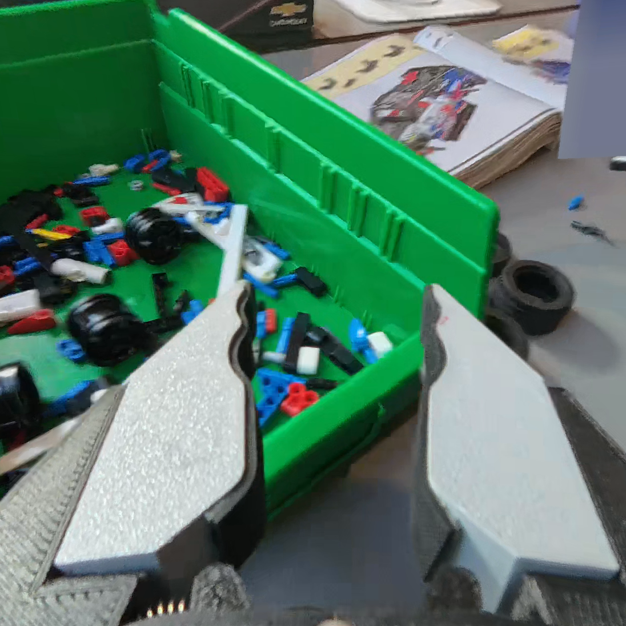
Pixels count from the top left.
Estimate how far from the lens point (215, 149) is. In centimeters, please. 31.3 centimeters
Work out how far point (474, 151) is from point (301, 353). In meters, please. 0.216 meters
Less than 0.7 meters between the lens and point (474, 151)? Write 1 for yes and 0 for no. 1
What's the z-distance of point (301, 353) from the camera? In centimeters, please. 23.8 centimeters
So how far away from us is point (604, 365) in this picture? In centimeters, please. 24.9 centimeters
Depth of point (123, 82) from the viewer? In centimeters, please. 32.6 centimeters
